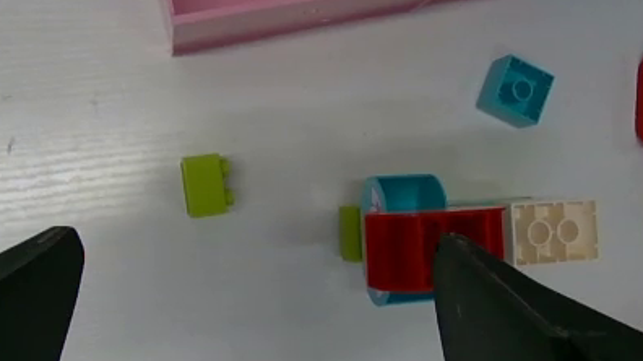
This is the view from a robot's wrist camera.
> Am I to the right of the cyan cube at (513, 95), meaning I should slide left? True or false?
False.
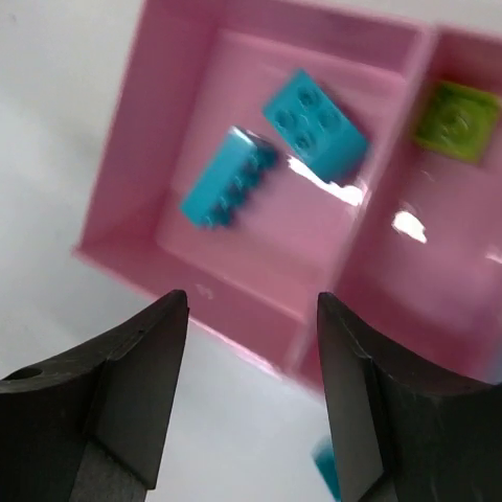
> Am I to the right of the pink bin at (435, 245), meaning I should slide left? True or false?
False.
